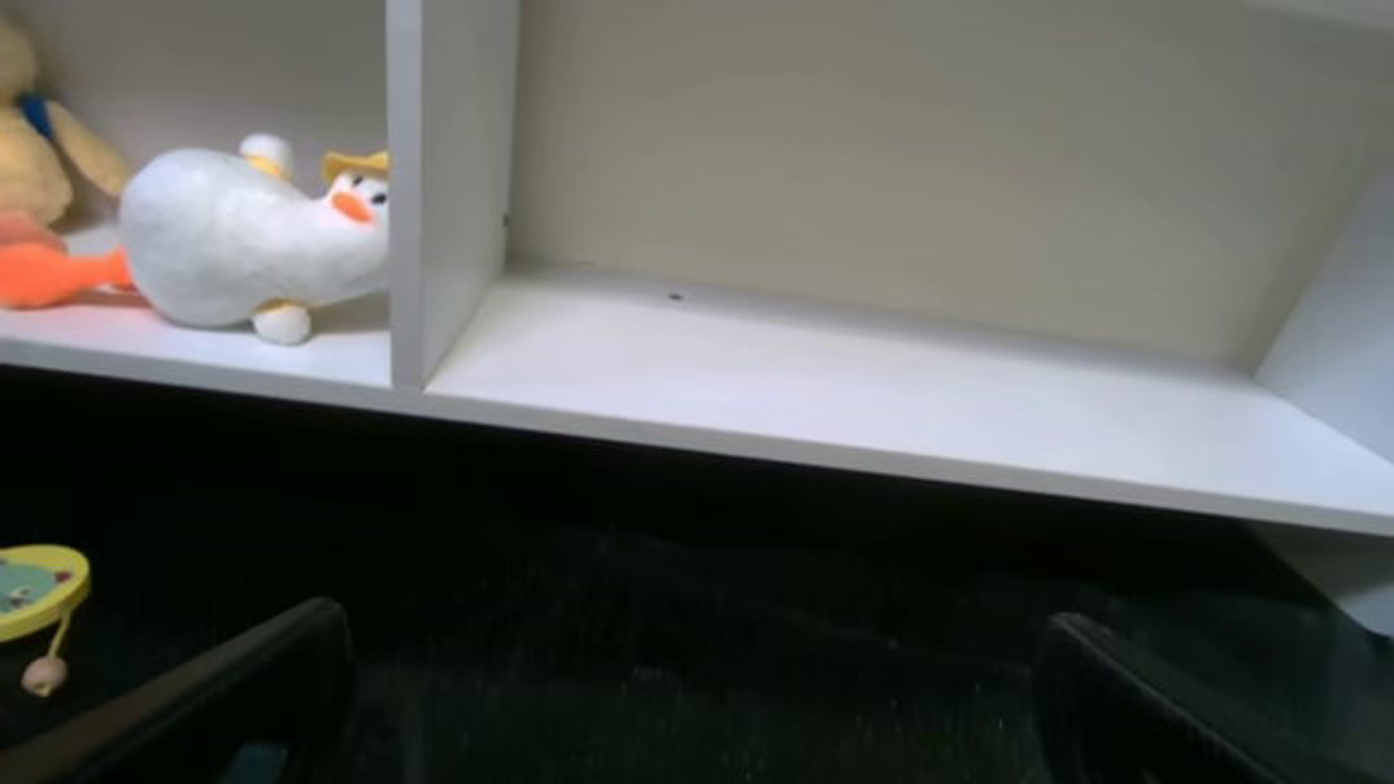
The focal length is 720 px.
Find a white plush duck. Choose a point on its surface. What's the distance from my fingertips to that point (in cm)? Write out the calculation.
Where the fingertips would meet: at (695, 618), depth ≈ 9.9 cm
White plush duck: at (249, 229), depth ≈ 29.0 cm
Ahead = object depth - fingertip depth = 29.0 - 9.9 = 19.1 cm
Right of the fingertips ≈ -18.2 cm
Down from the fingertips ≈ -10.0 cm
Distance = √(ahead² + right² + down²) = √(19.1² + (-18.2)² + (-10.0)²) = 28.2 cm
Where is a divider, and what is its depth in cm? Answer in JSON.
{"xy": [447, 197], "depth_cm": 29.7}
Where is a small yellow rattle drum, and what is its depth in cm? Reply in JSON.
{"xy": [33, 589], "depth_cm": 26.6}
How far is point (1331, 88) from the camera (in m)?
0.437
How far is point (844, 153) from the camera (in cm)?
44.7
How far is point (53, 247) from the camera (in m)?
0.319
